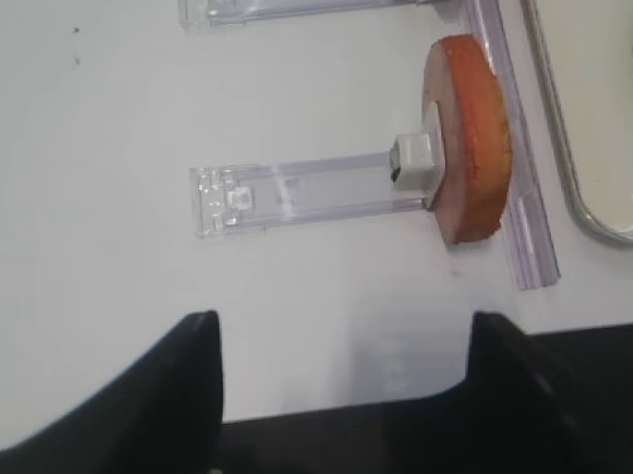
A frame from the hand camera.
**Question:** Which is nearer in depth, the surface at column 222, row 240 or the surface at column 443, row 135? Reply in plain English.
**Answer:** The surface at column 443, row 135 is nearer the lens.

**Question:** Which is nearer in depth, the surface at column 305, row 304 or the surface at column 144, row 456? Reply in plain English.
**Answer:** The surface at column 144, row 456 is nearer the lens.

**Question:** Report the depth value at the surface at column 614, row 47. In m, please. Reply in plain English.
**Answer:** Somewhere near 0.350m.

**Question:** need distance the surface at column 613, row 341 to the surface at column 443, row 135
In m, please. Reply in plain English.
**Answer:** About 0.144m.

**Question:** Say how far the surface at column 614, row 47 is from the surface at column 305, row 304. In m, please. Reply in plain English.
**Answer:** I get 0.233m.

